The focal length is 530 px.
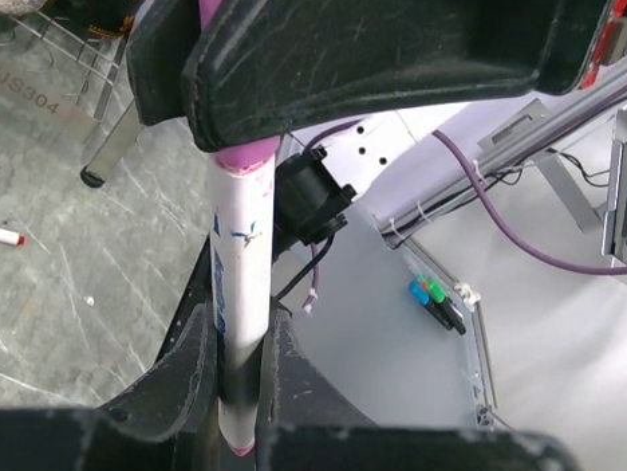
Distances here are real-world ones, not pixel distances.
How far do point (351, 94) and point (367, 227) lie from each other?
0.785m

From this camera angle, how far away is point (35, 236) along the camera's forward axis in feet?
1.344

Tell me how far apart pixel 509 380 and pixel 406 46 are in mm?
1298

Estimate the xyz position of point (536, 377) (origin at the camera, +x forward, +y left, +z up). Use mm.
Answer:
(1248, -519, -332)

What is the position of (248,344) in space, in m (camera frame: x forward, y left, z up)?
(0.113, 0.014, -0.024)

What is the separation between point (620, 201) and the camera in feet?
2.039

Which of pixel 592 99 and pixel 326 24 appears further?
pixel 592 99

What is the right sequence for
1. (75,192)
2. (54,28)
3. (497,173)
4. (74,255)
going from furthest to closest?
1. (497,173)
2. (54,28)
3. (75,192)
4. (74,255)

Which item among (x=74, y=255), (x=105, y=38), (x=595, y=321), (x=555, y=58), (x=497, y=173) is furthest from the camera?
(x=595, y=321)

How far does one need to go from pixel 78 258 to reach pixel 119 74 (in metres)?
0.267

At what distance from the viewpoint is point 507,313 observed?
1.134 m

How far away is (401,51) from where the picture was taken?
0.100 metres

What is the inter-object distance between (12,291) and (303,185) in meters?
0.269

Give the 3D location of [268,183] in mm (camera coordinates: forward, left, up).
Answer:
(95, 8, 9)

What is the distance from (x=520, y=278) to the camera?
1.080 metres

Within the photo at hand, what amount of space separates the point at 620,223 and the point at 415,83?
61.6 cm

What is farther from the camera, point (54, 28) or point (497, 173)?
point (497, 173)

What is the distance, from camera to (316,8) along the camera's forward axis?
8.1 centimetres

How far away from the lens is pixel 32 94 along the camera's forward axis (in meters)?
0.413

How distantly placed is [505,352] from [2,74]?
1126 millimetres

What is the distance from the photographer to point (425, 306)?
862 mm

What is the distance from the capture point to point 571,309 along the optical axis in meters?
1.124

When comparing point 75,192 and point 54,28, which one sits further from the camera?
point 54,28
